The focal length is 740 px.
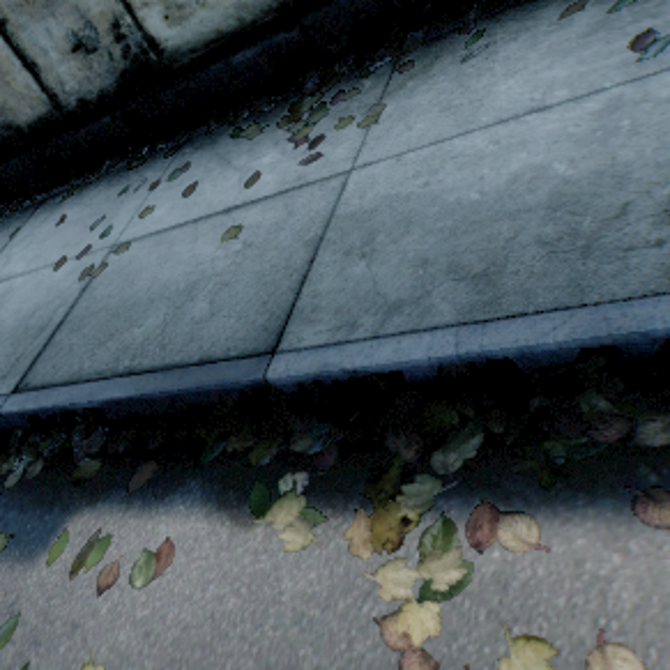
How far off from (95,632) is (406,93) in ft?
10.7

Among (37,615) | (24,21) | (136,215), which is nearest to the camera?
(37,615)

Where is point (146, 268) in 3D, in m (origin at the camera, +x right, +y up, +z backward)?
(-1.17, 0.41, -4.37)

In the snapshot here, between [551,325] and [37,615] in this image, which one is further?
[37,615]

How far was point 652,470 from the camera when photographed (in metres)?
2.25

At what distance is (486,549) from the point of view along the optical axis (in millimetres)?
2290

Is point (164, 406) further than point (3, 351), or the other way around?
point (3, 351)

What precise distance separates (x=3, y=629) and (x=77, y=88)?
4.49m

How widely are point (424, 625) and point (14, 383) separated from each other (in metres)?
2.91

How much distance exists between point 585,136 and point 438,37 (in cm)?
189

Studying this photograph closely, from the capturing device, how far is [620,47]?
140 inches

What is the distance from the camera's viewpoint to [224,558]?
2.71 m

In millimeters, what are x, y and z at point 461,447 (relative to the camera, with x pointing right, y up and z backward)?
(397, -369, -2593)

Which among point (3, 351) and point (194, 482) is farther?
point (3, 351)

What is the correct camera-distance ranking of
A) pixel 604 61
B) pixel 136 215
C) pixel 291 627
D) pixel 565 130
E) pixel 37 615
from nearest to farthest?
pixel 291 627, pixel 37 615, pixel 565 130, pixel 604 61, pixel 136 215

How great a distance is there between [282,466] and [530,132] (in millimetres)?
1831

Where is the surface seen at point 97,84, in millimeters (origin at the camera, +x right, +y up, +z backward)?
(-1984, 2095, -5787)

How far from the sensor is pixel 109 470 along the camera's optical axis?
3.42 m

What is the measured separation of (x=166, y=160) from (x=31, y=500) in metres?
3.09

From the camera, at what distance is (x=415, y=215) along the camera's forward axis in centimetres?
336

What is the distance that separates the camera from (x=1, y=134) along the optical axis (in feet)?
21.2

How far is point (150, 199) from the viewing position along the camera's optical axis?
5211 mm

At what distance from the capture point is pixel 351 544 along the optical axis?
2.51m
